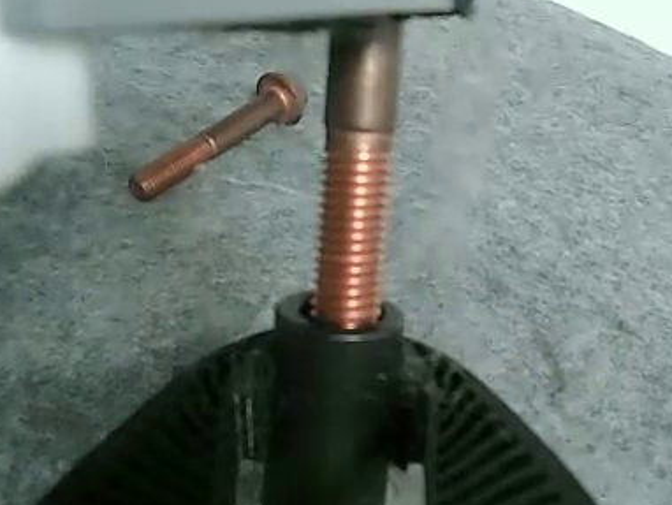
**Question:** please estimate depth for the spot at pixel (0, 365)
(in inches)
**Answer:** 7.6 inches

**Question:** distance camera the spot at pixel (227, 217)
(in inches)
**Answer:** 9.6 inches

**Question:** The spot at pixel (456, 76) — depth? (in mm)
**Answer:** 335 millimeters

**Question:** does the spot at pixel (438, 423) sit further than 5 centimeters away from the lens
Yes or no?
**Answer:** Yes

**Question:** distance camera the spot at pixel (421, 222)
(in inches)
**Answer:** 10.2 inches

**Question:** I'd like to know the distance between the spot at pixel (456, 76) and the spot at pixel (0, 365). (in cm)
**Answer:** 21.8 centimeters

